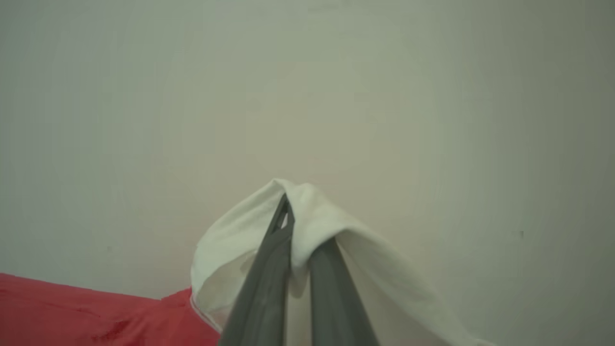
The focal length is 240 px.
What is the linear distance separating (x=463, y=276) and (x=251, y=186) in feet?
0.95

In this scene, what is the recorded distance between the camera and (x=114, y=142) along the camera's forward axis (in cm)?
34.2

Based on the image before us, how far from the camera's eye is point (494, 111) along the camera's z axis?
10.54 inches

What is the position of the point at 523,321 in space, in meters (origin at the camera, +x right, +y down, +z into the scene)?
(0.259, 0.177, 0.257)

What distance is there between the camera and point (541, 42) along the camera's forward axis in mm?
294

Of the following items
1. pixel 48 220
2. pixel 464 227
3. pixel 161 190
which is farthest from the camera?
pixel 48 220

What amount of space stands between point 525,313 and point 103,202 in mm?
602

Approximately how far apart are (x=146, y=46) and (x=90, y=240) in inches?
12.41

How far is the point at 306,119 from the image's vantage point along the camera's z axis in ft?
1.02

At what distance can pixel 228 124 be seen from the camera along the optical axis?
0.32 m

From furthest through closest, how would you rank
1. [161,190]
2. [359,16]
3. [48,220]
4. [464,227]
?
[48,220]
[161,190]
[359,16]
[464,227]

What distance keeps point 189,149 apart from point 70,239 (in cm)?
28.3

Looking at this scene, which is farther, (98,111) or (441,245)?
(98,111)

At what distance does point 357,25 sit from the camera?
11.78 inches

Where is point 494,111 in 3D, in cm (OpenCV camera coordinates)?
(21.2, -7.0, 26.8)

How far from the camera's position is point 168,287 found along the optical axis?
0.34 m

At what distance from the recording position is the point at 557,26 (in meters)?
0.29

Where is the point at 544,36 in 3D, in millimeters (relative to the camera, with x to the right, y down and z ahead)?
(301, -174, 294)

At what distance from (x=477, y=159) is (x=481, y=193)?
1.60 inches

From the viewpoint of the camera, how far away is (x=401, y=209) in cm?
28.3

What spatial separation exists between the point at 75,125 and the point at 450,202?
56.6 centimetres

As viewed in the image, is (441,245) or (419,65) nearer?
(441,245)

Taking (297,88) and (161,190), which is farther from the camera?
(161,190)
